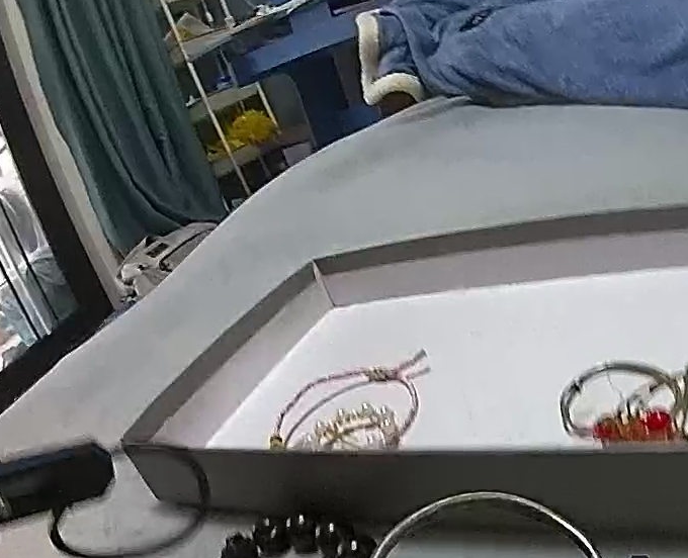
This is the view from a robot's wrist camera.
Distance of the spot at x=158, y=133 from camera < 3 meters? Return a boolean.
true
Estimate the distance between the camera and the spot at x=459, y=306. I need it in m. Answer in a sentence.
I'd say 0.35 meters.
Camera distance of the spot at x=447, y=269? I need it in m. Tell me briefly.
Roughly 0.37 meters from the viewpoint.
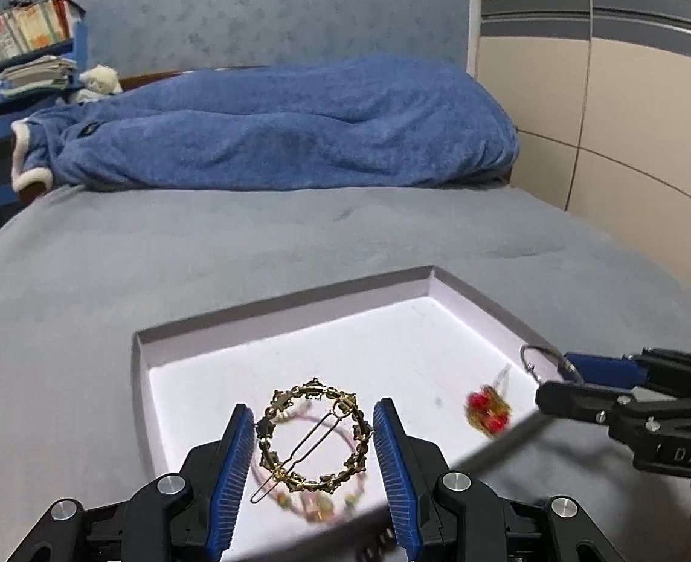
Distance of the spot at x=464, y=35 from camera < 3.7 meters? Return a boolean.
true
Estimate the distance between the camera and the shallow white box at x=279, y=309. I need it in m. Answer in a sentence.
I'd say 0.30 meters.
Camera distance of the blue blanket at x=286, y=128? I need it in m. Tell me briefly.
Roughly 0.87 meters from the viewpoint.
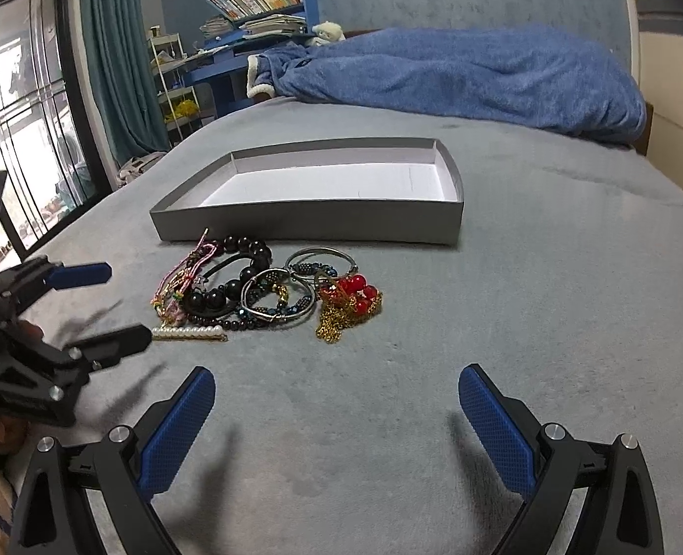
Distance of the spot at x=241, y=235 from camera < 0.5 meters? Return a boolean.
true
Estimate the distance between the camera and the spot at x=513, y=454. I need it in m. Answer in a sentence.
I'd say 0.06 meters.
Camera distance of the spot at x=340, y=159? I need it in m. Tell me briefly.
Roughly 0.38 meters from the viewpoint.
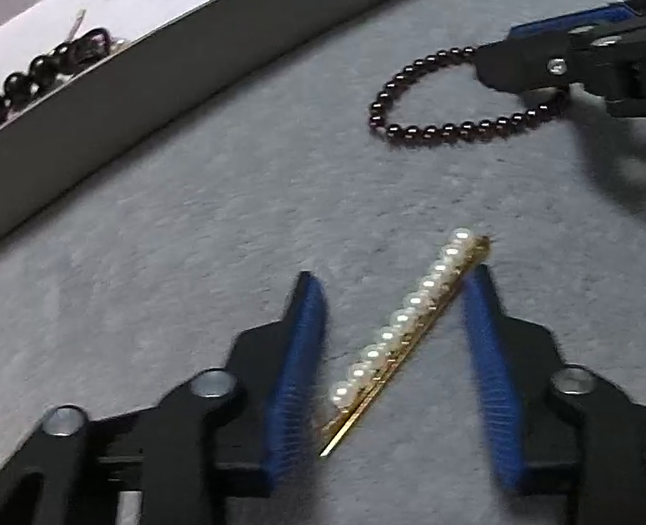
Distance of the pearl hair clip at x=409, y=326 from camera < 0.2 meters? Return a boolean.
true
Estimate the distance between the camera and the spot at x=426, y=380. I need it in m. Answer in a sentence.
I'd say 0.11 meters.
Camera distance of the spot at x=142, y=79? I need it in m. Tell me briefly.
Roughly 0.15 meters from the viewpoint.
